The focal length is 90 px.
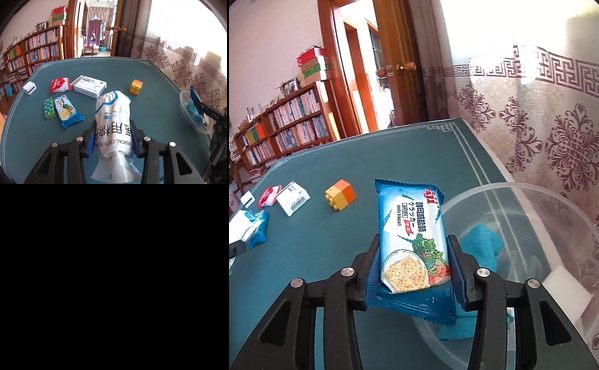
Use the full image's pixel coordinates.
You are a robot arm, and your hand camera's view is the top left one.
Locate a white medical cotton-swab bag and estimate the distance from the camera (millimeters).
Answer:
(113, 127), 88 millimeters

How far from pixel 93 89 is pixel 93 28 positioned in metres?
2.670

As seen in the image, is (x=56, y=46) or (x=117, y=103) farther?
(x=56, y=46)

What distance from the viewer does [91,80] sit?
0.276 m

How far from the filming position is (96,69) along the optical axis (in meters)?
0.371

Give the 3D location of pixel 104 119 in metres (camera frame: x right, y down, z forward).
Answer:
(-0.011, 0.023, 0.097)

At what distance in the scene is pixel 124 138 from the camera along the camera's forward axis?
0.082 m

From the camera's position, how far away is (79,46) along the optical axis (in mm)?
2275

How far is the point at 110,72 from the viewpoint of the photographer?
0.365 metres

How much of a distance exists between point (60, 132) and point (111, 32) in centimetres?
463.4

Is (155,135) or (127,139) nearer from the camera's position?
(127,139)

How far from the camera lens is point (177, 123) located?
21.4 centimetres

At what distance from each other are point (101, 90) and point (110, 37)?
4478 mm

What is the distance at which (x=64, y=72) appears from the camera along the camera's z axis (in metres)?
0.335

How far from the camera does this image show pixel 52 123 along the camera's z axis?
0.170 meters

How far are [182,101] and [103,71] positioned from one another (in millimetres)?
340

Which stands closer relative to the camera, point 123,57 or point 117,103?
point 117,103

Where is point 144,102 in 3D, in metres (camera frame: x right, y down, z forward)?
(0.093, 0.011, 0.260)
